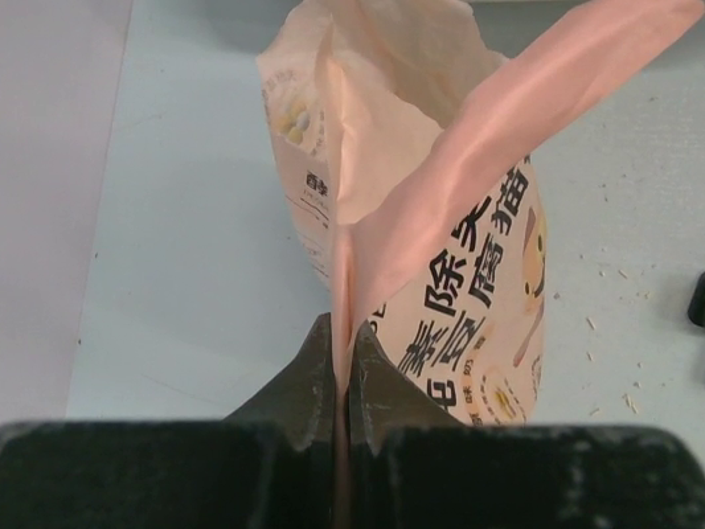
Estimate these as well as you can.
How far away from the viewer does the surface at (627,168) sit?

13.4 in

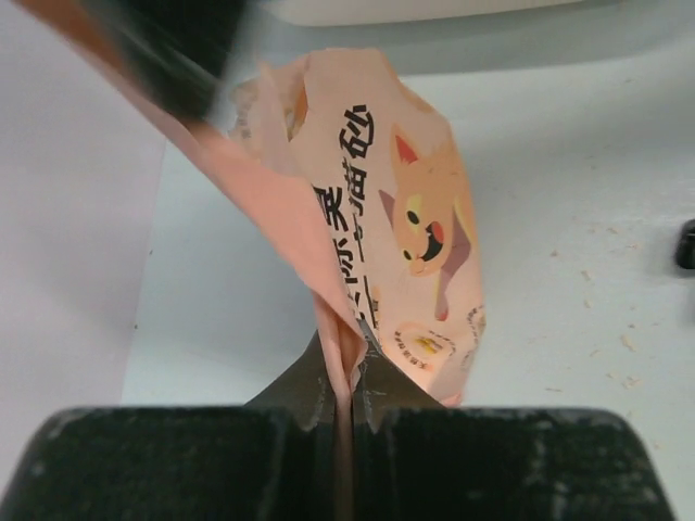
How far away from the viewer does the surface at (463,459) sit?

1.2 in

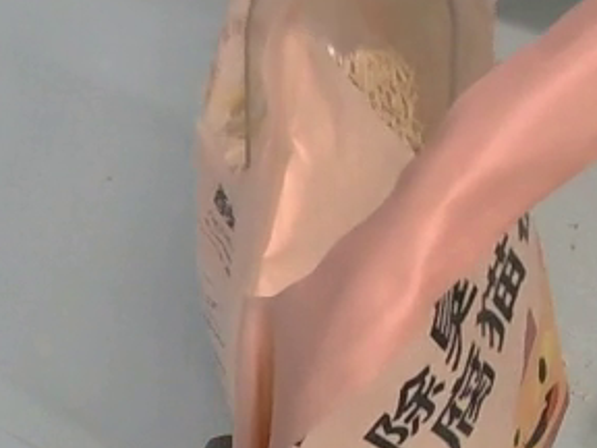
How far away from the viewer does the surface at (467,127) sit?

3.7 in

